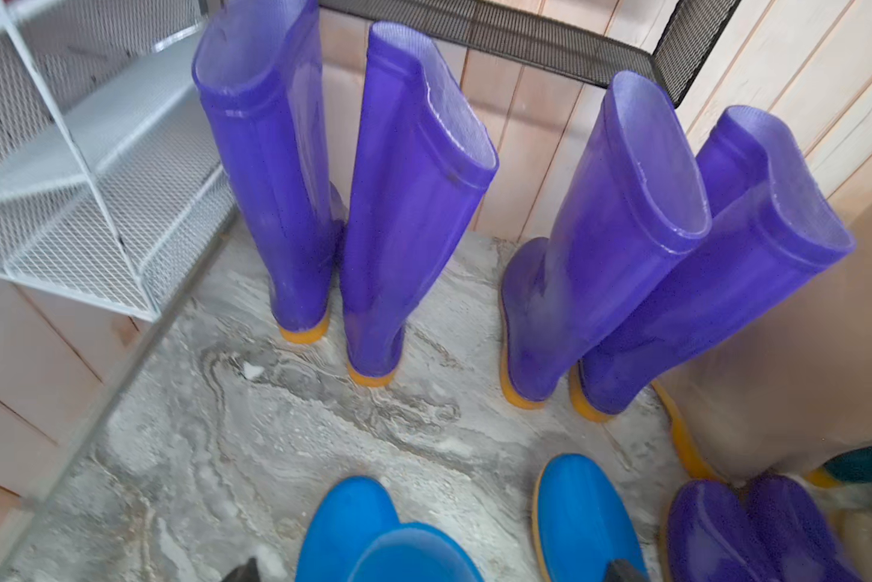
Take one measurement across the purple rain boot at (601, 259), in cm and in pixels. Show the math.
True size ≈ 27.2 cm
Edges: (518, 406), (679, 123)
Size in pixels = √((679 - 518)² + (406 - 123)²) = 326 px
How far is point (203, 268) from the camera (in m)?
0.486
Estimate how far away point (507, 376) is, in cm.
44.9
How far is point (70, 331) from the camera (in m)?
0.386
